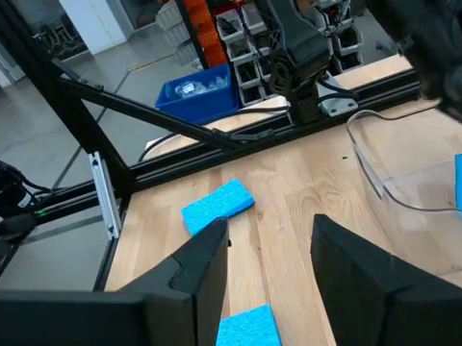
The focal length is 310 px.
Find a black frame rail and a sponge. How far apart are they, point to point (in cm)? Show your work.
Black frame rail: at (64, 89), depth ≈ 46.7 cm
Sponge: at (229, 200), depth ≈ 46.6 cm
Gap in the image plane ≈ 30.0 cm
Depth gap = 46.7 - 46.6 = 0.1 cm
Total distance = √(gap in the image plane² + depth gap²) = √(30.0² + 0.1²) = 30.0 cm
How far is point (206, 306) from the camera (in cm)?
6.7
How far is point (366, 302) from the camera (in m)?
0.068
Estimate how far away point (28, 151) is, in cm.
329.4
